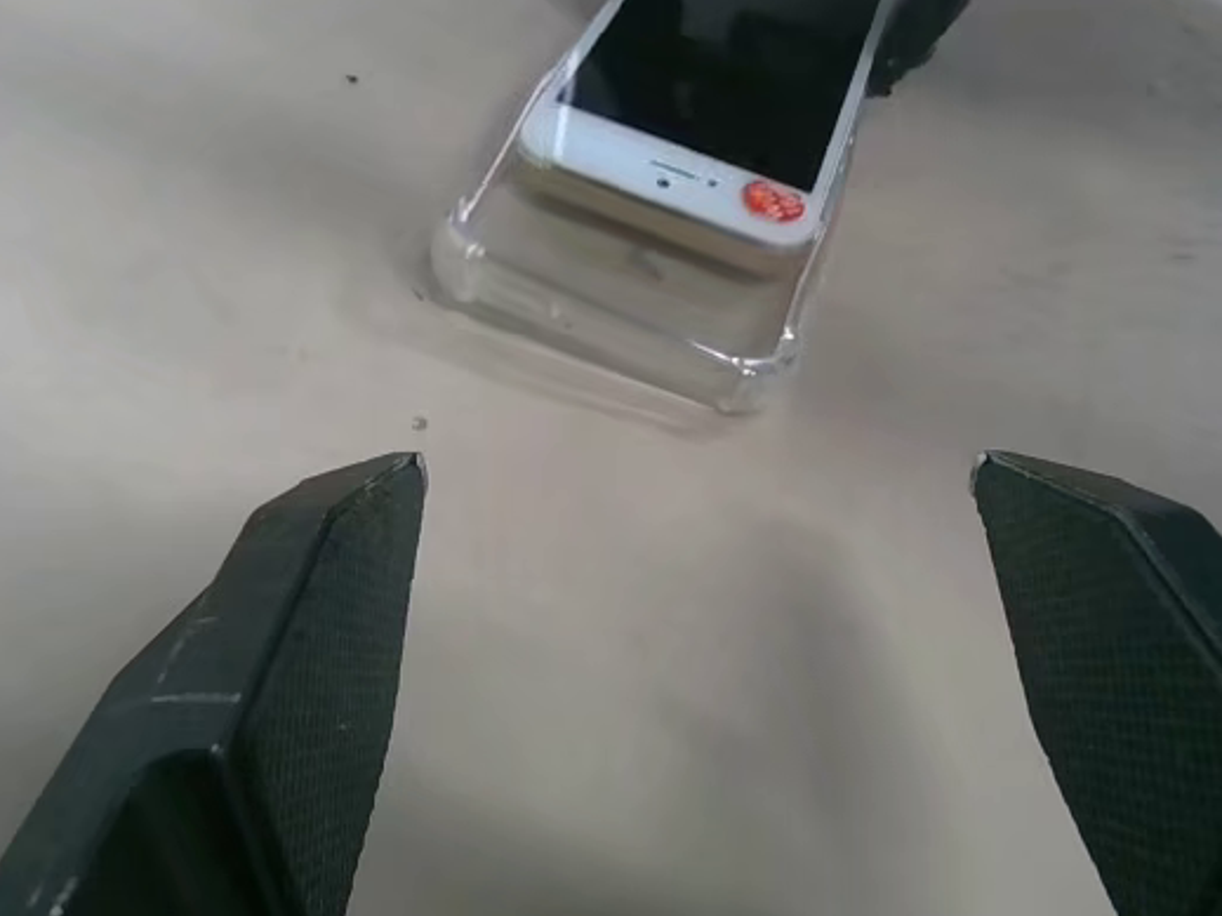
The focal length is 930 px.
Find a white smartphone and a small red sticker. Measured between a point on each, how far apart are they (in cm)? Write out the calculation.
White smartphone: pixel (705, 100), depth ≈ 16.4 cm
Small red sticker: pixel (768, 201), depth ≈ 15.1 cm
Difference in the image plane ≈ 2.3 cm
Depth difference = 16.4 − 15.1 = 1.3 cm
Distance = √(difference in the image plane² + depth difference²) = √(2.3² + 1.3²) = 2.6 cm
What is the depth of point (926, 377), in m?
0.154
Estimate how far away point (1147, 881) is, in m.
0.068
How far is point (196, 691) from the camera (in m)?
0.060
